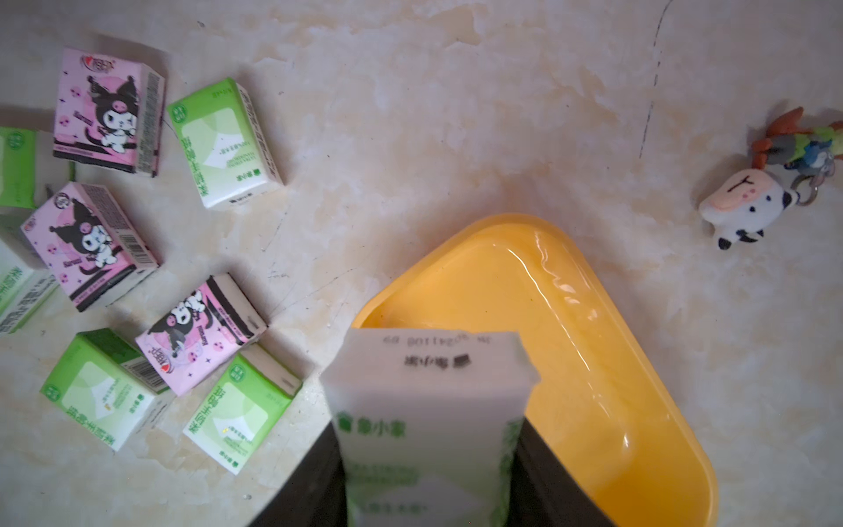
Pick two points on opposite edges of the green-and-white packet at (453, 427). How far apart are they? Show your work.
Actual size ≈ 4.5 cm
Edge pixels: (333, 427), (520, 427)
Size in pixels = 520 − 333 = 187 px
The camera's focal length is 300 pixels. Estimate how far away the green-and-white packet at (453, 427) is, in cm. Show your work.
Distance from the camera = focal length × actual size ÷ size in pixels = 300 × 4.5 ÷ 187 = 7.2 cm
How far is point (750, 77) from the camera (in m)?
0.237
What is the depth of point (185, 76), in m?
0.235
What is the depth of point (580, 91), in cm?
23.7
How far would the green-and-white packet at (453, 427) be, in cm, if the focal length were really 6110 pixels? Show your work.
Distance from the camera = focal length × actual size ÷ size in pixels = 6110 × 4.5 ÷ 187 = 147.0 cm
